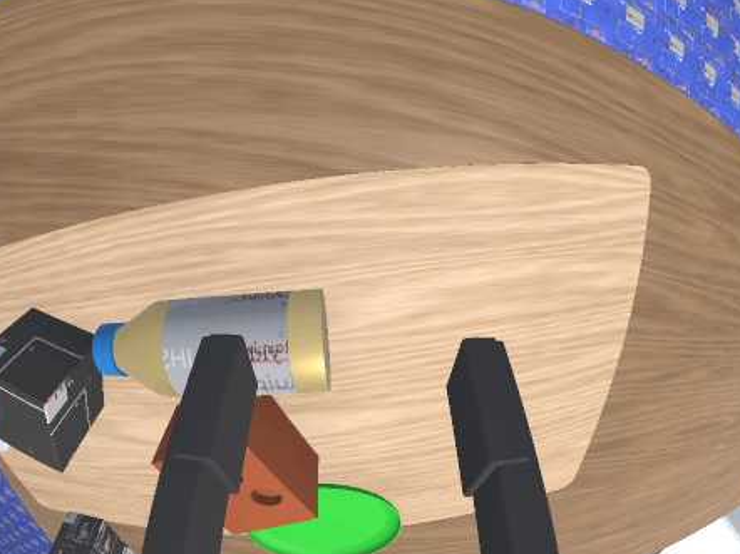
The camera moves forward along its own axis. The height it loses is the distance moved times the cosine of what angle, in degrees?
23 deg.
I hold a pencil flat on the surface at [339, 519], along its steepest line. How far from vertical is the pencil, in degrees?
90 deg.
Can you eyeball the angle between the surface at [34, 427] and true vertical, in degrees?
90 deg.
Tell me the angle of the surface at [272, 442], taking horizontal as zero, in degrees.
90 deg.
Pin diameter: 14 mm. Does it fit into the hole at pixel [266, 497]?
Yes.
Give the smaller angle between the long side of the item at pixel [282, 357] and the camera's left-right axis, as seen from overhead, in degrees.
2 deg.
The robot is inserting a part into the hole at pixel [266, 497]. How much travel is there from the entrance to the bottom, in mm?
7 mm.
